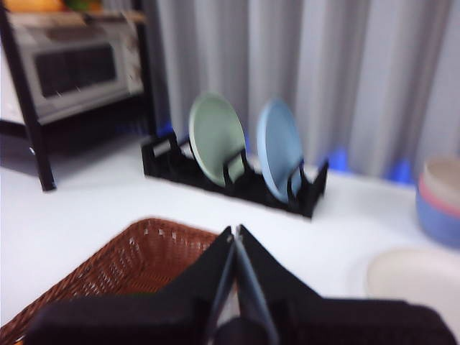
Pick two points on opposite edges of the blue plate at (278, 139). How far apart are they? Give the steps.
Physical span ≈ 16.8 cm
Opposite edges: (269, 102), (287, 183)
Span in the image = sqrt((287 - 269)^2 + (183 - 102)^2) = 83 px
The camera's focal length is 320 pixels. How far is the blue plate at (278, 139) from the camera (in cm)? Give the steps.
Depth = focal length * physical span / span in the image = 320 * 16.8 / 83 = 64.8 cm
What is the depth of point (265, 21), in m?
0.767
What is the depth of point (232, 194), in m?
0.692
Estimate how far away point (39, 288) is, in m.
0.449
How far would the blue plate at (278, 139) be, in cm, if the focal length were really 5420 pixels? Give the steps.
Depth = focal length * physical span / span in the image = 5420 * 16.8 / 83 = 1097.1 cm
